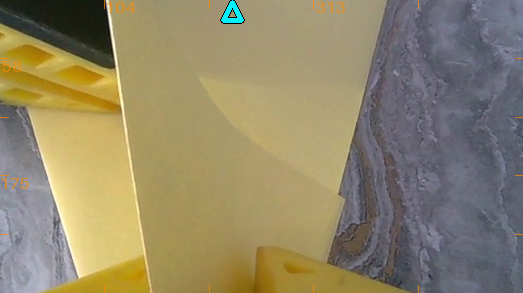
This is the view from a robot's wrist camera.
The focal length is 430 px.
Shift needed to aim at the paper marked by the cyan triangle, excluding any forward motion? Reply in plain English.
You'd go 0 inches to the right and 2 inches up.

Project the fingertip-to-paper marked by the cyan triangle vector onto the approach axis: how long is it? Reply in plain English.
That'd be 2 inches.

